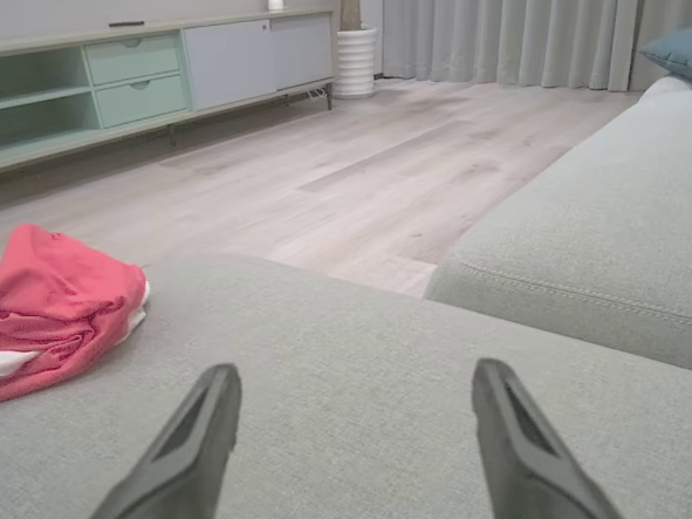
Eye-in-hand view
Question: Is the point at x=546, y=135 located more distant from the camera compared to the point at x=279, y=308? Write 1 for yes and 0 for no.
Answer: 1

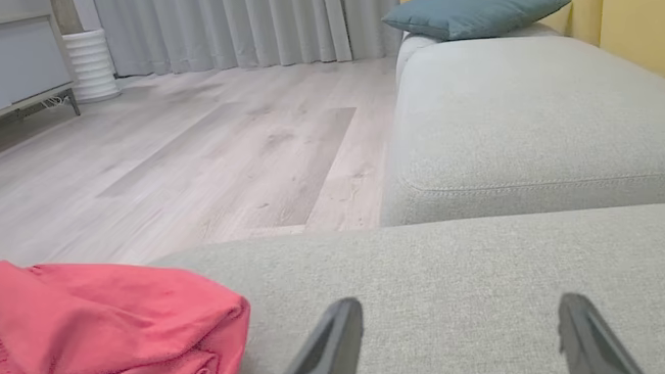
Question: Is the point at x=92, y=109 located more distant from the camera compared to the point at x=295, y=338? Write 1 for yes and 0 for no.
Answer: 1

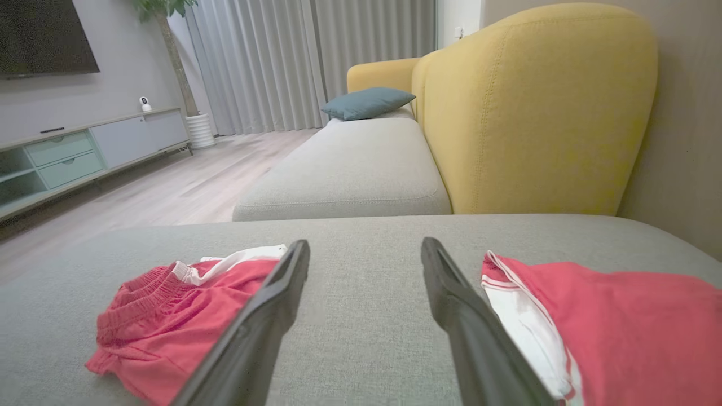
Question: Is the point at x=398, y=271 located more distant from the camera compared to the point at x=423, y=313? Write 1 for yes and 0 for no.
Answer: 1

